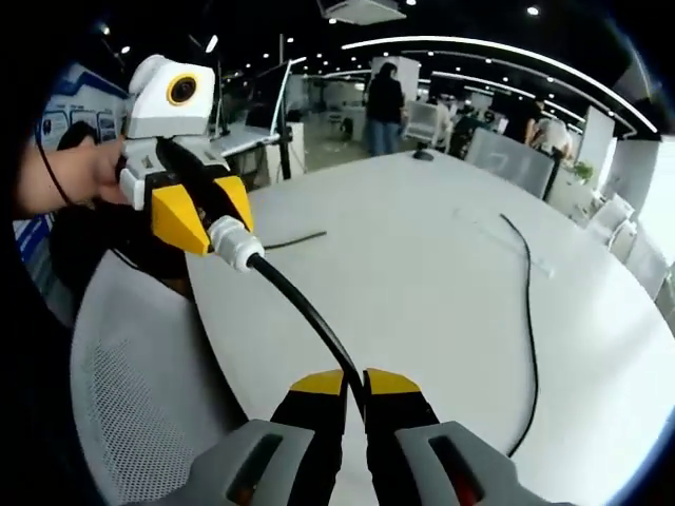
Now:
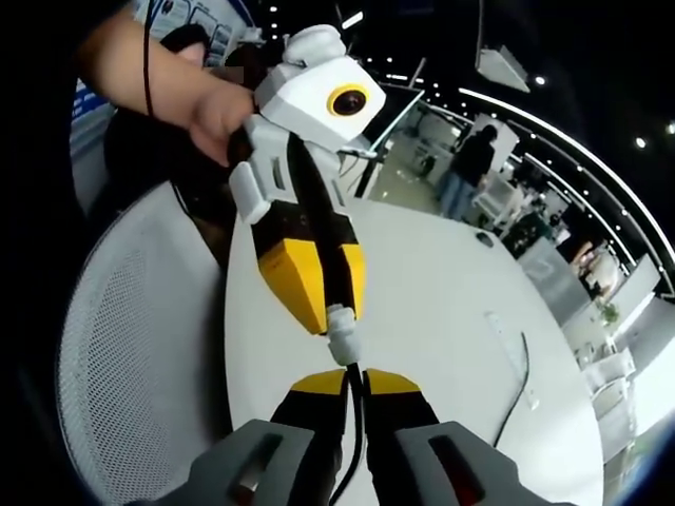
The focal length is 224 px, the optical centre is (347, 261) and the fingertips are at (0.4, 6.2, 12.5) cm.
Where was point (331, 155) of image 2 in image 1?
[199, 137]
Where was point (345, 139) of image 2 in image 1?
[201, 118]
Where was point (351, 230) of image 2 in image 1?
[226, 170]
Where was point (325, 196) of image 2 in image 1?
[196, 161]
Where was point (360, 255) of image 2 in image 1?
[237, 181]
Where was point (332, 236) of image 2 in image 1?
[204, 178]
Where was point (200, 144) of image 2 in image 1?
[110, 198]
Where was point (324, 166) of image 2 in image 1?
[193, 146]
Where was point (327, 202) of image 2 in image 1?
[198, 163]
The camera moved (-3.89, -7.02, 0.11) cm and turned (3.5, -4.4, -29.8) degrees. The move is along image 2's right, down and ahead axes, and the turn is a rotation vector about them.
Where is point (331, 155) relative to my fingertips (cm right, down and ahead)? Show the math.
In image 1: (199, 137)
Lens distortion: too large to triangulate
Depth by eye ≈ 16.4 cm
Right of the camera ≈ -1.3 cm
Down from the camera ≈ -8.5 cm
From the fingertips = (right, down, depth) - fingertips = (-1.3, -8.5, 16.4) - (0.4, 6.2, 12.5) = (-1.7, -14.7, 3.9) cm
Would closing now pinch that exact spot? no
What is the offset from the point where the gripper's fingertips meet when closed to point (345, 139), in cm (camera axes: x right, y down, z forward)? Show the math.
In image 1: (201, 118)
Lens distortion: too large to triangulate
Depth by eye ≈ 15.0 cm
Right of the camera ≈ -0.2 cm
Down from the camera ≈ -9.1 cm
From the fingertips = (right, down, depth) - fingertips = (-0.2, -9.1, 15.0) - (0.4, 6.2, 12.5) = (-0.6, -15.3, 2.5) cm
Would closing now pinch that exact spot? no
